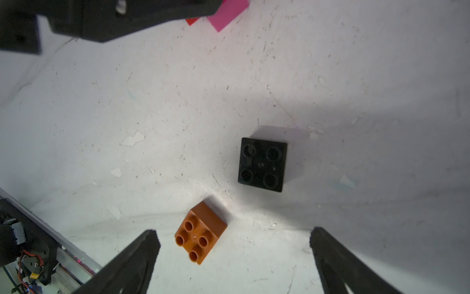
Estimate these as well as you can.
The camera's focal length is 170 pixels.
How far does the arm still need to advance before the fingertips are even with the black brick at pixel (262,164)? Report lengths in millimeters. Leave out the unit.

32

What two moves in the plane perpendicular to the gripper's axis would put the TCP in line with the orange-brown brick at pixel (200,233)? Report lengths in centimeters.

left: 2.6; down: 3.4

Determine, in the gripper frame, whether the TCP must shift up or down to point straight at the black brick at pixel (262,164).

up

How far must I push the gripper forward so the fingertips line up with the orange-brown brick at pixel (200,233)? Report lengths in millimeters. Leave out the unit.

28

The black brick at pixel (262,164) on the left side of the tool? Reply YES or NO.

NO

